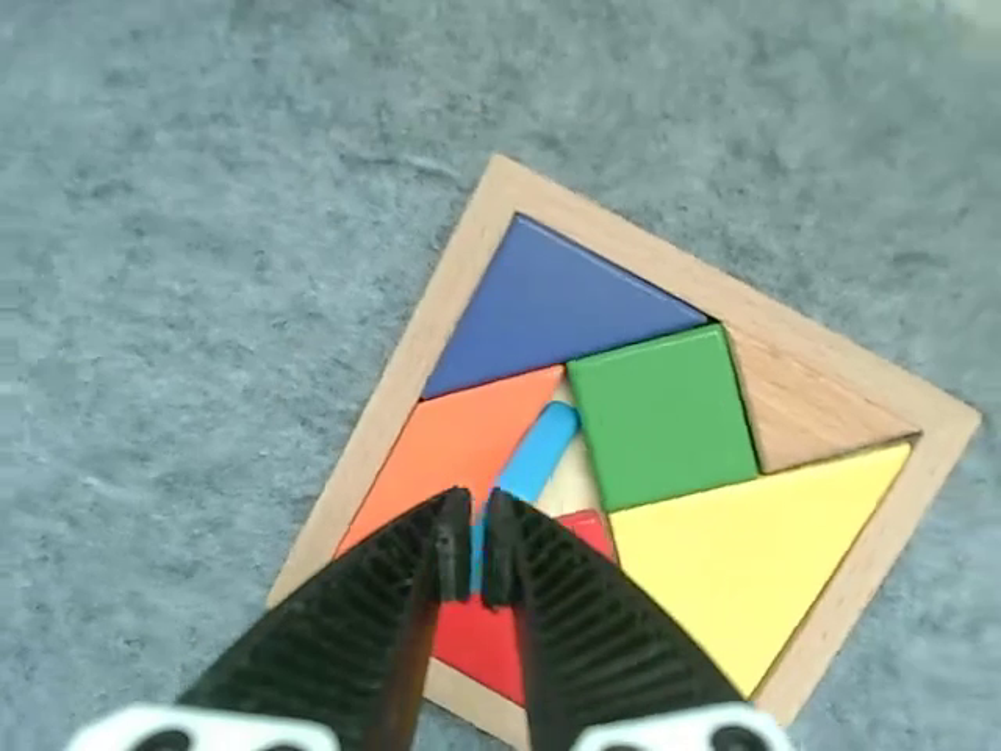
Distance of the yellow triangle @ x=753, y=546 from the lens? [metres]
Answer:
~0.160 m.
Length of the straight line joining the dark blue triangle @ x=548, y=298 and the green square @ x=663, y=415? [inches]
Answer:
~1.5 in.
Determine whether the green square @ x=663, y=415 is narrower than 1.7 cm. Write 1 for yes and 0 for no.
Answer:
0
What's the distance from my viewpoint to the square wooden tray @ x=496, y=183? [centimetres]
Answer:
~16.0 cm.
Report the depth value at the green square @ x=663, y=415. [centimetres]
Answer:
~15.8 cm.
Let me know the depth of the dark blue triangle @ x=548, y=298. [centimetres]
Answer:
~16.0 cm.
